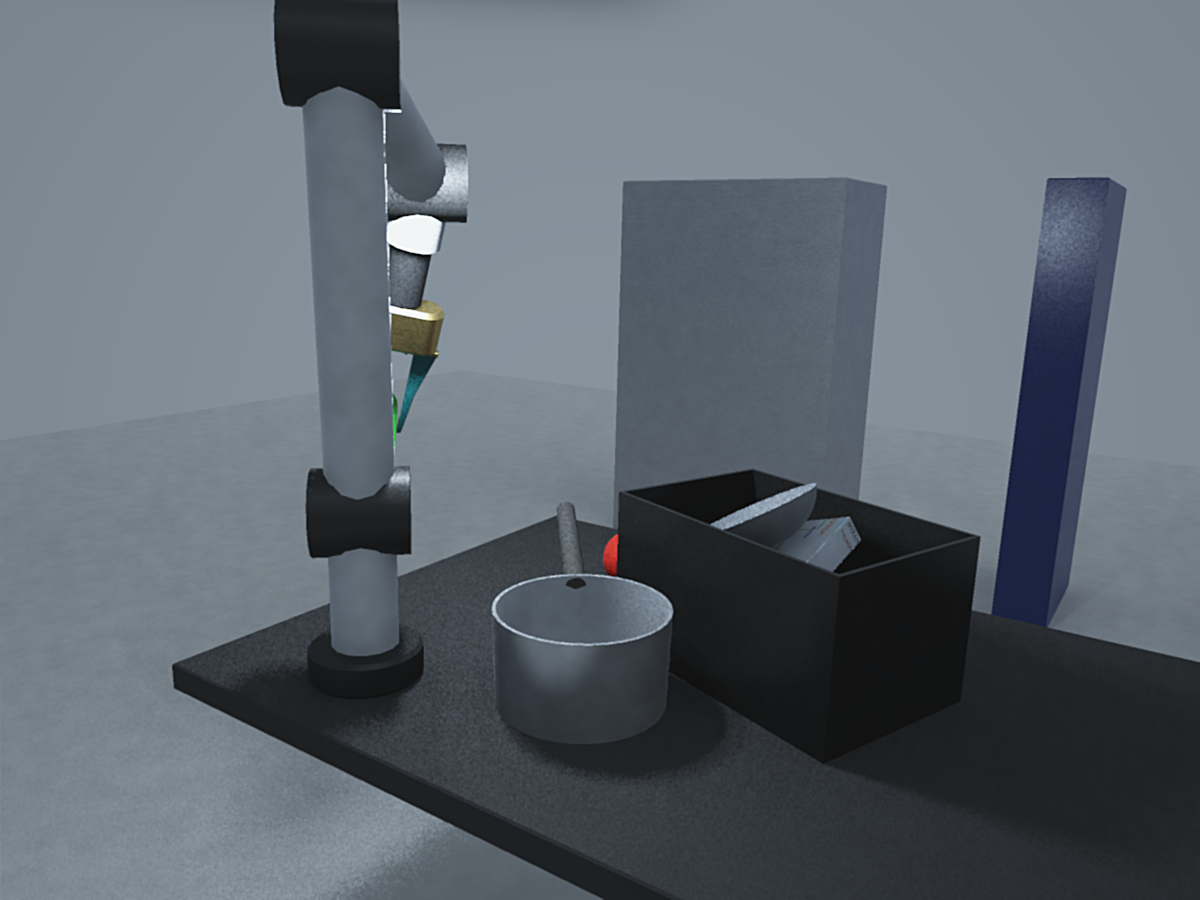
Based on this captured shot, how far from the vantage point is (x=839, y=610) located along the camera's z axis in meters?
0.759

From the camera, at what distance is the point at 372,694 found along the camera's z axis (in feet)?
2.876

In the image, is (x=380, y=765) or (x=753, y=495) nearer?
(x=380, y=765)

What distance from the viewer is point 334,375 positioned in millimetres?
814

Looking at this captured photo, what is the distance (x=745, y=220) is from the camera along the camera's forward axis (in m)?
2.918

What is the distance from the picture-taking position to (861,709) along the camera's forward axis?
0.806 metres

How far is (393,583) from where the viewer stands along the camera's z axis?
89.8 cm

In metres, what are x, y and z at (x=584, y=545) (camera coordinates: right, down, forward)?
(-0.022, 0.138, 1.333)

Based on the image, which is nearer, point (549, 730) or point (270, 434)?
point (549, 730)

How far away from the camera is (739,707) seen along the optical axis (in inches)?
34.17

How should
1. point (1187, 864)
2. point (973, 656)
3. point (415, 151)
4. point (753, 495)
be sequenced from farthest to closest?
point (753, 495) > point (973, 656) > point (415, 151) > point (1187, 864)

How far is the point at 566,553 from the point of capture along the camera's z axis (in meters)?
0.994

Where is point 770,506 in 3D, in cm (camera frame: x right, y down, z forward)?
(18.5, 6.1, 100.0)

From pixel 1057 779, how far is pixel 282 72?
0.855 m

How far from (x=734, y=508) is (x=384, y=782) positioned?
0.508 meters

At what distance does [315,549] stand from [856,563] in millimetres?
554

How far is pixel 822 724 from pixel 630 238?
2567 millimetres

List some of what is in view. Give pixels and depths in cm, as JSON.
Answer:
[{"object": "bowl", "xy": [773, 520], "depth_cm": 88.2}]
